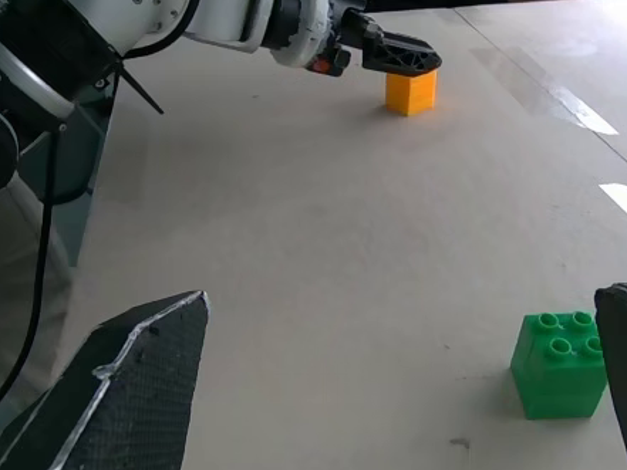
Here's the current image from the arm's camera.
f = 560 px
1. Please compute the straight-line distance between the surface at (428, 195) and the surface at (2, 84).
about 26.4 cm
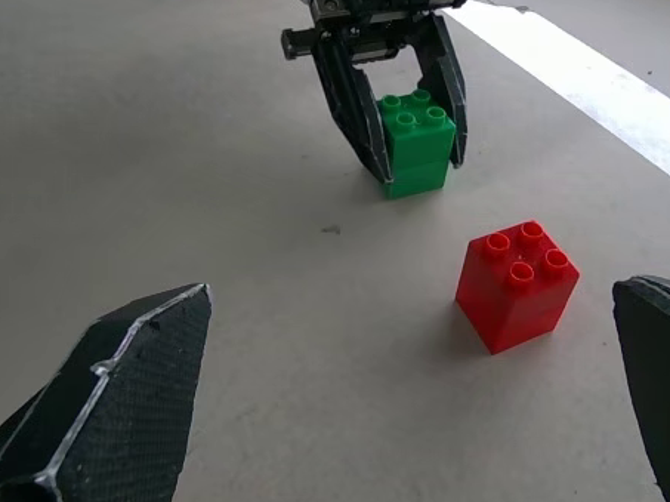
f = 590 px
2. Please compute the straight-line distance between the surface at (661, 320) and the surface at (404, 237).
about 18.3 cm
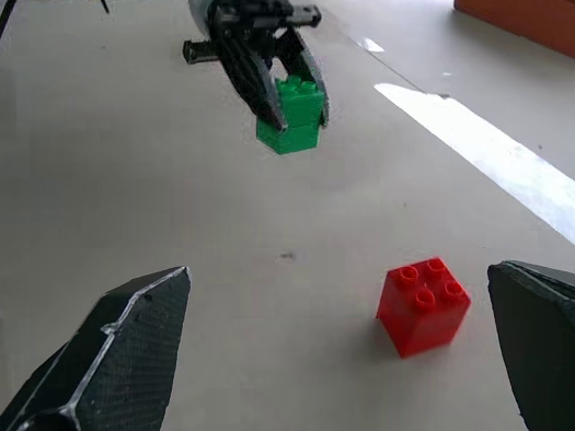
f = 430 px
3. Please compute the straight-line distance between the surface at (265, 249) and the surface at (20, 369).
about 14.3 cm
